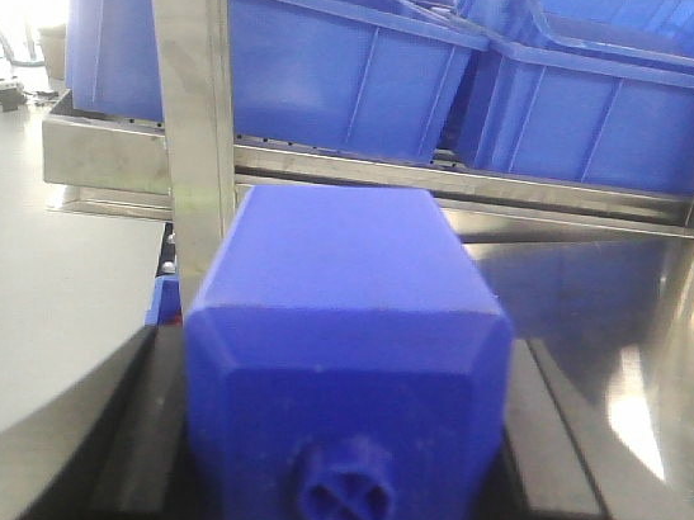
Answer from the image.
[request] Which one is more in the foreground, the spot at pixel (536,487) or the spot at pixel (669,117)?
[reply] the spot at pixel (536,487)
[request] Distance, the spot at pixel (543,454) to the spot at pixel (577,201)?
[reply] 0.75 metres
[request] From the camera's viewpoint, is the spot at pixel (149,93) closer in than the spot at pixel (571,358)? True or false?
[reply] false
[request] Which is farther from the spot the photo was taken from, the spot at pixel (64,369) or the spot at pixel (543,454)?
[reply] the spot at pixel (64,369)
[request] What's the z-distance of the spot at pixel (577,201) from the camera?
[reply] 0.78 metres
